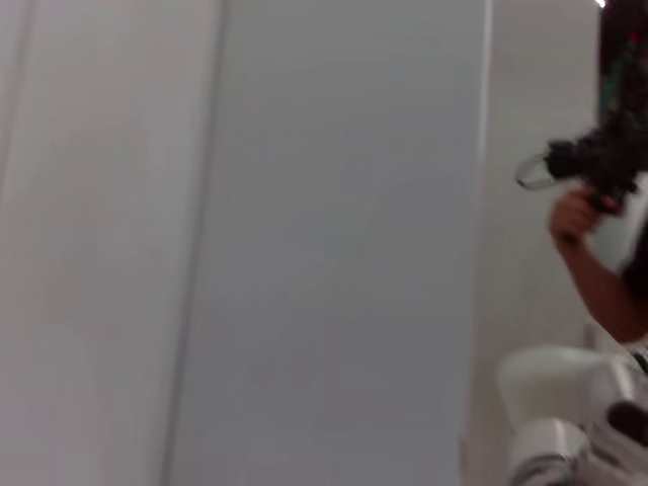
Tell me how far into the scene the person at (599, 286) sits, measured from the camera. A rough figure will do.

108 cm

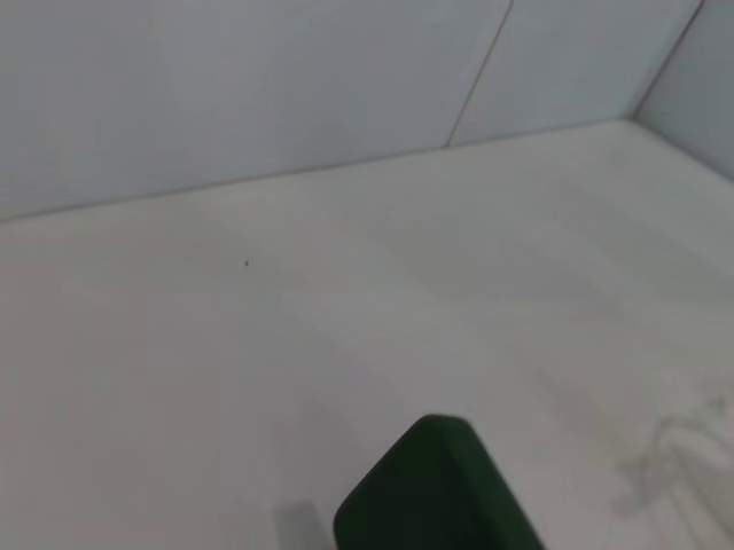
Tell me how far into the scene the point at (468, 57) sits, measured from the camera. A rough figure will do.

52 cm

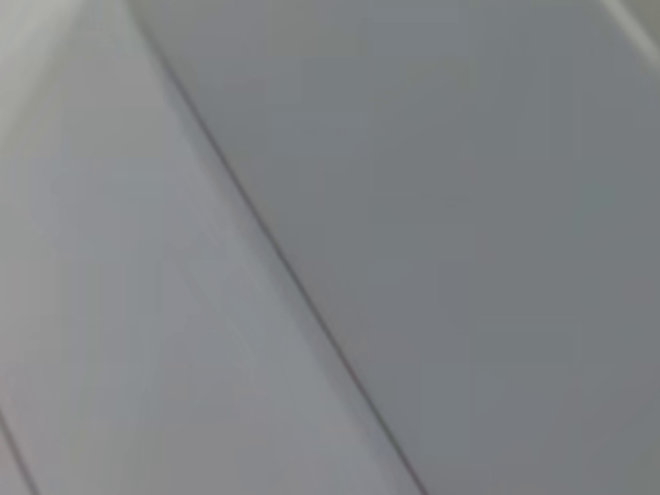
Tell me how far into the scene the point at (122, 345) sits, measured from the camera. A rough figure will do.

68 cm

